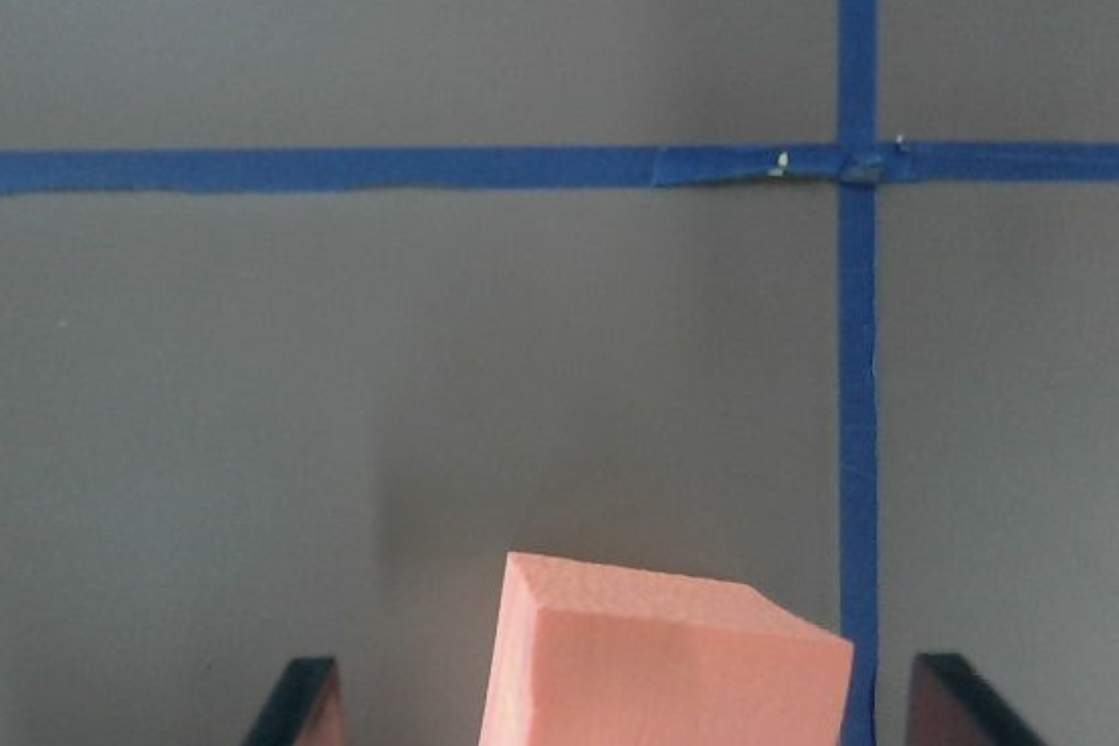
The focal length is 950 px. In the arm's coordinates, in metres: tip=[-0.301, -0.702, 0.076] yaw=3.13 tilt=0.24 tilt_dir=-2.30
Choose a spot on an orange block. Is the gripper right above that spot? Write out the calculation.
Orange block: at (665, 710)
Going straight down, the gripper lands at: (617, 679)
Gap right in the image: about 0.008 m
Gap up in the image: about -0.006 m
Image right, in the arm's axes = (cos(yaw), sin(yaw)) = (cos(3.13), sin(3.13)) = (-1.000, 0.012)
Image up, in the arm's axes = (-sin(yaw), cos(yaw)) = (-0.012, -1.000)
Move = gap right * image right + gap up * image up = 0.008 * (-1.000, 0.012) + (-0.006) * (-0.012, -1.000) = (-0.008, 0.006) m
New position = tip + move = (-0.301, -0.702) + (-0.008, 0.006) = (-0.309, -0.696) m
Length of the move = sqrt((-0.008)^2 + 0.006^2) = 0.010 m
Lined up (within 0.02 m)? 0.010 < 0.02, so yes
